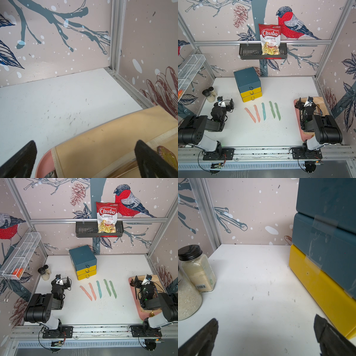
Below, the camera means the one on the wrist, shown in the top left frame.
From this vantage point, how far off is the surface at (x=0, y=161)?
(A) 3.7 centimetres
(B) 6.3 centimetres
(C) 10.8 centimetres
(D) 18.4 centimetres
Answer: D
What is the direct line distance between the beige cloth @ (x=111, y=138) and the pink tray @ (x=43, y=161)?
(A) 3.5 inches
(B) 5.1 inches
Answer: B
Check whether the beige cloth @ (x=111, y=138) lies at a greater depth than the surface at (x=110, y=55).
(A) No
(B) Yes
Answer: A
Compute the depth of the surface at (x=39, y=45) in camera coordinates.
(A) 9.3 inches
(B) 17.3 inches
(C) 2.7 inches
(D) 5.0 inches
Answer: B
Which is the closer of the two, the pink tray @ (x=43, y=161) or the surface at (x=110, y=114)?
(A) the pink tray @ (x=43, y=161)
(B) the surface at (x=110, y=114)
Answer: A
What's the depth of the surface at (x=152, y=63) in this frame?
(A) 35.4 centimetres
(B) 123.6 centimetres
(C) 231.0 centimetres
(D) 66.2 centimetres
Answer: A
